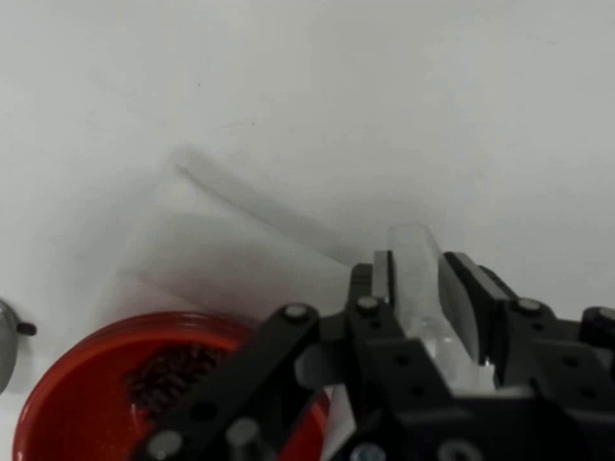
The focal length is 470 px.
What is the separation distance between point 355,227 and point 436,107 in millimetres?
83

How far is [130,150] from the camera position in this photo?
273 millimetres

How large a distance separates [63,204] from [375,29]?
0.669ft

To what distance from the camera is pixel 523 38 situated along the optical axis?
0.249 meters

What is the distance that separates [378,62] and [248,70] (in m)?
0.071

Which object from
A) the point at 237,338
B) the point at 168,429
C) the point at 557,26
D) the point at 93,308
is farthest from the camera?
the point at 93,308

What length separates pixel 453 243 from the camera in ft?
0.921

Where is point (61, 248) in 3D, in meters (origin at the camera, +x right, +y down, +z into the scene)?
(-0.147, 0.011, 0.290)

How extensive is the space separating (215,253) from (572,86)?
0.220 meters

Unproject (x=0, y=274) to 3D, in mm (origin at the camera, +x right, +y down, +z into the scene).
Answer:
(-186, 27, 296)

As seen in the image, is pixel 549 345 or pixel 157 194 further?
pixel 157 194

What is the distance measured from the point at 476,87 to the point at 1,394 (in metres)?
0.351

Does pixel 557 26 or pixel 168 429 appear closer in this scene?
pixel 168 429

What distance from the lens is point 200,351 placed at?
269 mm

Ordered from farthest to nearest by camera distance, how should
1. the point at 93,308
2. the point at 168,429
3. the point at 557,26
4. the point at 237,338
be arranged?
the point at 93,308, the point at 557,26, the point at 237,338, the point at 168,429

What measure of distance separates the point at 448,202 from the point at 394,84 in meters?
0.075

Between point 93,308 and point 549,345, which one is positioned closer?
point 549,345

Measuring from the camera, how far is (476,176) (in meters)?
0.269

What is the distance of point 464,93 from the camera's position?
0.258 m

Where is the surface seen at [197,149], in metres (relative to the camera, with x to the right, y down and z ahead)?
(-0.062, -0.046, 0.272)

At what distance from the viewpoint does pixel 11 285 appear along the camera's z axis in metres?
0.298

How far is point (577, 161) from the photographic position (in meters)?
0.265

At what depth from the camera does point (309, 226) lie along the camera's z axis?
281 millimetres
